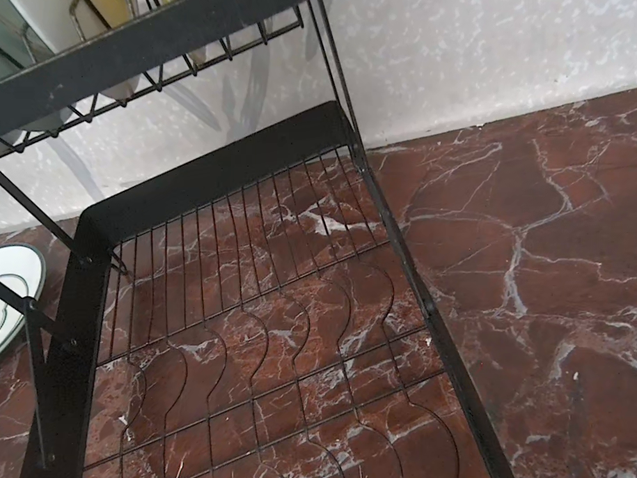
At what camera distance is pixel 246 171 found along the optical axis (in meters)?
0.51

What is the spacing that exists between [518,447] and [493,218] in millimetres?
191

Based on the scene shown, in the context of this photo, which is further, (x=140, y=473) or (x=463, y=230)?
(x=463, y=230)

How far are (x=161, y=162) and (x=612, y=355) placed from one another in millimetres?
536

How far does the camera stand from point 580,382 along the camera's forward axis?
0.958ft

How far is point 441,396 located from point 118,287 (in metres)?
0.35

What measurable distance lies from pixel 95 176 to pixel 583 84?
593 mm

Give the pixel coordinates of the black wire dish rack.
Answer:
(61,382)

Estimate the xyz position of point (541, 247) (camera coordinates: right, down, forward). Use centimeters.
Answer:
(18.1, 0.8, 37.0)

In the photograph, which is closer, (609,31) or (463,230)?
(463,230)

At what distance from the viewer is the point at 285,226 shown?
1.606ft

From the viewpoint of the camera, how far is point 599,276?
0.34m

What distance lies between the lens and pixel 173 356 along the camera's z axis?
42.7cm

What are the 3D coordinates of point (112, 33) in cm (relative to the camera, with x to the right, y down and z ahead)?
(-8.1, -7.5, 20.4)

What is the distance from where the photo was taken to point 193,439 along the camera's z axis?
0.36 m

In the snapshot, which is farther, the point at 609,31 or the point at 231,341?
the point at 609,31

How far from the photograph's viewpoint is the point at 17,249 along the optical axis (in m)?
0.59

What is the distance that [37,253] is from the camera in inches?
22.49
